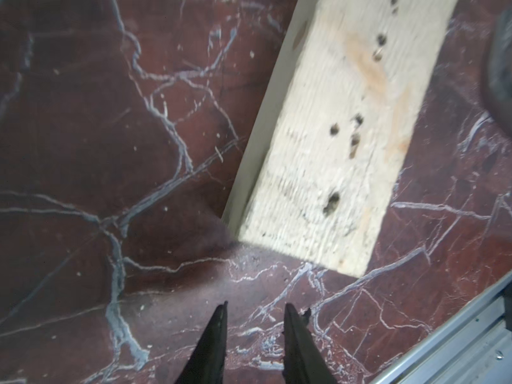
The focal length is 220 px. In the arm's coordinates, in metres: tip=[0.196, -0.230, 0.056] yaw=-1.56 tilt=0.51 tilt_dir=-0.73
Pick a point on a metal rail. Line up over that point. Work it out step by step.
Metal rail: pixel (446, 332)
Where the gripper would land: (229, 269)
Gap right in the image ≈ 0.223 m
Gap up in the image ≈ -0.096 m
Image right, in the arm's axes = (cos(yaw), sin(yaw)) = (cos(-1.56), sin(-1.56)) = (0.011, -1.000)
Image up, in the arm's axes = (-sin(yaw), cos(yaw)) = (1.000, 0.011)
Move = gap right × image right + gap up × image up = 0.223 × (0.011, -1.000) + (-0.096) × (1.000, 0.011) = (-0.094, -0.224) m
Goal = tip + move = (0.196, -0.230) + (-0.094, -0.224) = (0.102, -0.454) m
Length of the move = √((-0.094)² + (-0.224)²) = 0.243 m
Already lined up (within 0.02 m)? 0.243 ≥ 0.02, so no
